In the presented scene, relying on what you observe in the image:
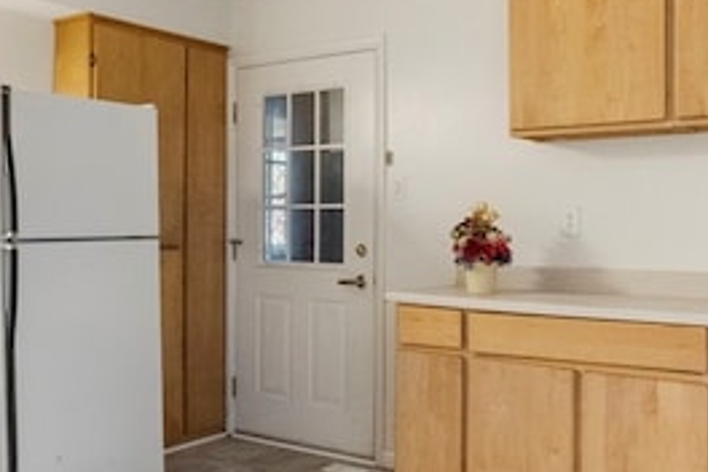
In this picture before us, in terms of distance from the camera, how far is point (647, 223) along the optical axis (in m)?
3.47

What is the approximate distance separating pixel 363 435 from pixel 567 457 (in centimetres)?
144

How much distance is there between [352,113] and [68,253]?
5.50 ft

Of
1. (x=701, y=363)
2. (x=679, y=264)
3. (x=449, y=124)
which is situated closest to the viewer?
(x=701, y=363)

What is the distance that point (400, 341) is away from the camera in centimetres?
344

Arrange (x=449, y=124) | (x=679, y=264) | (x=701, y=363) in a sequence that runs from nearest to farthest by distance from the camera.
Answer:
1. (x=701, y=363)
2. (x=679, y=264)
3. (x=449, y=124)

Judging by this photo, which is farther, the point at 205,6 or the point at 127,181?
the point at 205,6

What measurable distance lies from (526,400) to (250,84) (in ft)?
8.11

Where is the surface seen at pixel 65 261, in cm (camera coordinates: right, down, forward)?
(-112, 10, 322)

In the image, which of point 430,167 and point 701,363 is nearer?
point 701,363

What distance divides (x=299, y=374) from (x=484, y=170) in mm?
1478

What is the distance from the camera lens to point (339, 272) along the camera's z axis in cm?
435

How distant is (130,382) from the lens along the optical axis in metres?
3.48

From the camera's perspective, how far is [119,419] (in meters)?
3.42

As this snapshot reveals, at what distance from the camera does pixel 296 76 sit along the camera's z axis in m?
4.52

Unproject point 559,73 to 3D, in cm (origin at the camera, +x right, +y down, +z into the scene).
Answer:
(77, -61, 329)

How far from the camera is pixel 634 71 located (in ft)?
10.3

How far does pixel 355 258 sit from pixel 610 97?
157cm

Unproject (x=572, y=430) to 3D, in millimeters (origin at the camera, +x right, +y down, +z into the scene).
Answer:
(762, 688, 3002)

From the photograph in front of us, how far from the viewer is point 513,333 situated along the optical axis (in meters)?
3.14

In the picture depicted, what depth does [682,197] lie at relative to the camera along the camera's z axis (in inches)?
133

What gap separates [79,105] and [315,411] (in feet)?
6.64

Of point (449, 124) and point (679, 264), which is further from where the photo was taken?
point (449, 124)
